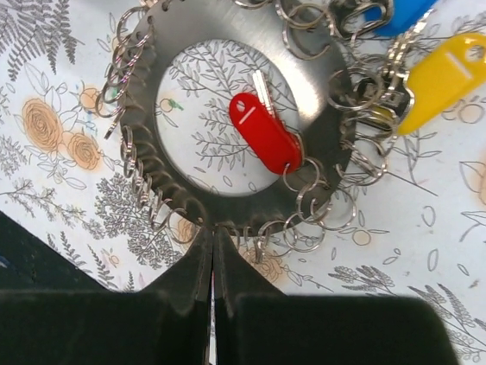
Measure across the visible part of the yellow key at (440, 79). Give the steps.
True size ≈ 2.2 cm
Edges: (425, 57), (456, 102)
Apparent size = √((456 - 425)² + (102 - 57)²) = 55 px
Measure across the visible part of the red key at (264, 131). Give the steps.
True size ≈ 4.7 cm
Edges: (243, 92), (288, 172)
Apparent size = √((288 - 243)² + (172 - 92)²) = 92 px
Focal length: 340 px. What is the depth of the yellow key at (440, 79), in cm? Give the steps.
Distance from the camera = focal length × true size / apparent size = 340 × 2.2 / 55 = 13.6 cm
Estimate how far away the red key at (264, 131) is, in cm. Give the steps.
Distance from the camera = focal length × true size / apparent size = 340 × 4.7 / 92 = 17.4 cm
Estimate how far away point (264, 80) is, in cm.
17.0
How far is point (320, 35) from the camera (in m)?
0.152
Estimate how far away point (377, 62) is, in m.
0.147
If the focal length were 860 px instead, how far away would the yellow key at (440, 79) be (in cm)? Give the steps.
Distance from the camera = focal length × true size / apparent size = 860 × 2.2 / 55 = 34.4 cm
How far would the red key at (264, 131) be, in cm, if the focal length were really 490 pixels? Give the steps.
Distance from the camera = focal length × true size / apparent size = 490 × 4.7 / 92 = 25.0 cm
